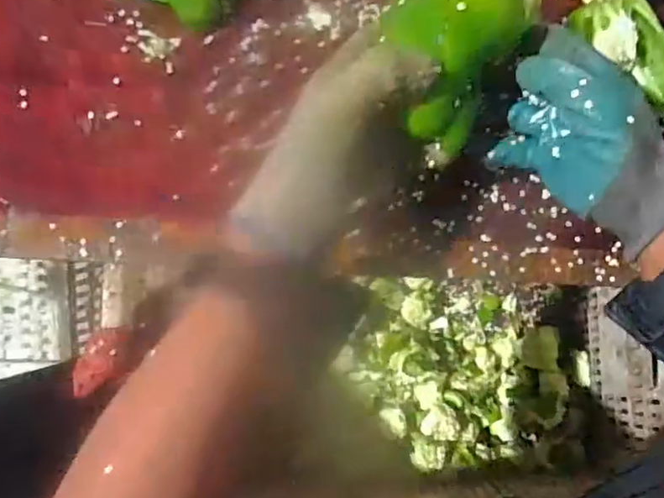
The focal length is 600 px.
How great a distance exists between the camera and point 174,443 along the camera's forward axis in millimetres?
314

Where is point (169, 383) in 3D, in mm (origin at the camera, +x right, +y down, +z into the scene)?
(-82, 72, 327)

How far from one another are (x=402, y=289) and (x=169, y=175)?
1.198 feet

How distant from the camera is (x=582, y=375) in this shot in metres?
0.71

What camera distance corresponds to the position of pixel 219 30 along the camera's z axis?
0.50m

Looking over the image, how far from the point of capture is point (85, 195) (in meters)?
0.48

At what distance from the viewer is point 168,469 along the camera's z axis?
30.8 centimetres

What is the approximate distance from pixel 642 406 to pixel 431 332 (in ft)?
0.91

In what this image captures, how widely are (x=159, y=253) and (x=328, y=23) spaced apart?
221mm

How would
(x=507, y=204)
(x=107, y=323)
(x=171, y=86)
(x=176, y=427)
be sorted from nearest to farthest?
1. (x=176, y=427)
2. (x=507, y=204)
3. (x=171, y=86)
4. (x=107, y=323)

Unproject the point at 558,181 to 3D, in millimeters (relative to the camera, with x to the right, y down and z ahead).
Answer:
(151, -44, 381)

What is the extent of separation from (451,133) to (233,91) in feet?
0.65

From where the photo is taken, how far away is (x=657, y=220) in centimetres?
31.4

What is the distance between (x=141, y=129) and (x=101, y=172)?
43mm

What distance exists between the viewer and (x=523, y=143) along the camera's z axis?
39.7 centimetres

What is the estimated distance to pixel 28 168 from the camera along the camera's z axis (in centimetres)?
49.2

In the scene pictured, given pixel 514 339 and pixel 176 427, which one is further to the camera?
pixel 514 339

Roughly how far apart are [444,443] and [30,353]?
1.602 ft

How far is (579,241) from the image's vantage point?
1.444 ft

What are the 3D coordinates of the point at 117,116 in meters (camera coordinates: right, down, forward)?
(-0.156, -0.097, 0.495)

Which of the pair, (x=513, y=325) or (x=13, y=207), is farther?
(x=513, y=325)

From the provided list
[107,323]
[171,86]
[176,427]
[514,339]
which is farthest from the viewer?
[514,339]

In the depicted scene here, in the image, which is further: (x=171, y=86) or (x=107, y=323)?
(x=107, y=323)
